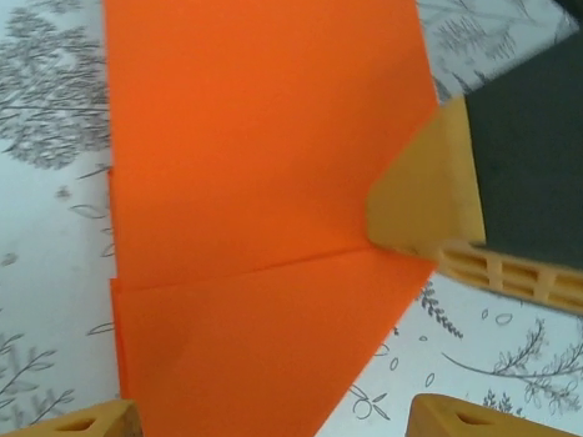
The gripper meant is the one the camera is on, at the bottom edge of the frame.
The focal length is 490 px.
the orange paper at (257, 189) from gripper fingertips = 2.9 in.
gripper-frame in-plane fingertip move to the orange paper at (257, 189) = 0.2 in left, then 0.8 in up.
